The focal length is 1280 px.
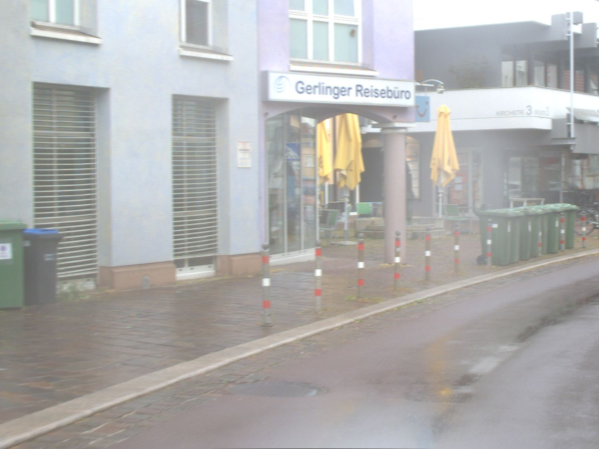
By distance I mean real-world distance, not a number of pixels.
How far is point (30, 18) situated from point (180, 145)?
353cm

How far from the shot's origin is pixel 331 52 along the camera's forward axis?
22.8m

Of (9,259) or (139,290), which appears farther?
(139,290)

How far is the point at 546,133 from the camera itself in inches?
1722

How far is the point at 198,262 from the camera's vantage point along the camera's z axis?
65.3 feet

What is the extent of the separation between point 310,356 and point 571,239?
1869cm

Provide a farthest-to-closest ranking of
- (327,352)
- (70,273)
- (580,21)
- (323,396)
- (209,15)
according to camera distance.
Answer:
(580,21)
(209,15)
(70,273)
(327,352)
(323,396)

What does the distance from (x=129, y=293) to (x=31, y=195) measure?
6.60 feet

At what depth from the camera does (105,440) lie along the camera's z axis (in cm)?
787

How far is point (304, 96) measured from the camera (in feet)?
71.2

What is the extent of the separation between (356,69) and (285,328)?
9.71 m

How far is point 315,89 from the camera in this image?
21.9 m

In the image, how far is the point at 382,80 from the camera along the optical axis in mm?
22964

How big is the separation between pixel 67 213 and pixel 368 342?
601cm

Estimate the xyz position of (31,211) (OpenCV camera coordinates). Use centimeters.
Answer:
(-339, -16, 1627)

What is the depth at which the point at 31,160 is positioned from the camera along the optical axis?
53.2ft

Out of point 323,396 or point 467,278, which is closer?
point 323,396

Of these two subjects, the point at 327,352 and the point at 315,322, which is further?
the point at 315,322

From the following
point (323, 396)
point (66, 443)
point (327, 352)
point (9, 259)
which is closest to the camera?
point (66, 443)

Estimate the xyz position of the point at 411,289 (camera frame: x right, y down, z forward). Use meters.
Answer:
(1.64, 0.95, 18.67)

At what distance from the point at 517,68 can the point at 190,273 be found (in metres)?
30.2

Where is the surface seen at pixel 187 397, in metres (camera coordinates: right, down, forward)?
(-0.83, 1.28, 9.52)

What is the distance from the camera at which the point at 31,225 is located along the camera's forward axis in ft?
49.9
